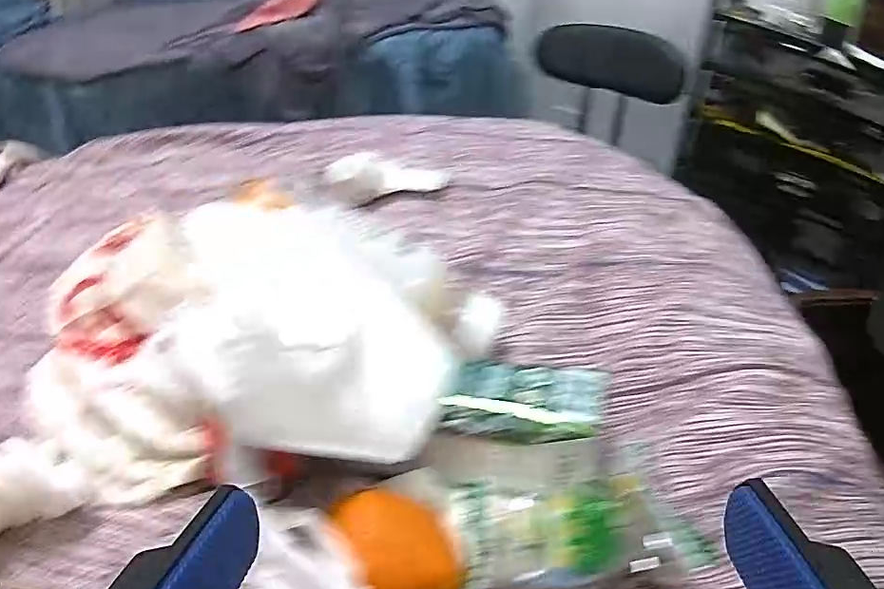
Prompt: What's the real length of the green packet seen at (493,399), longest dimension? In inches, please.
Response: 2.5

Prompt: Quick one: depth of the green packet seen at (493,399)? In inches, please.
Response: 9.1

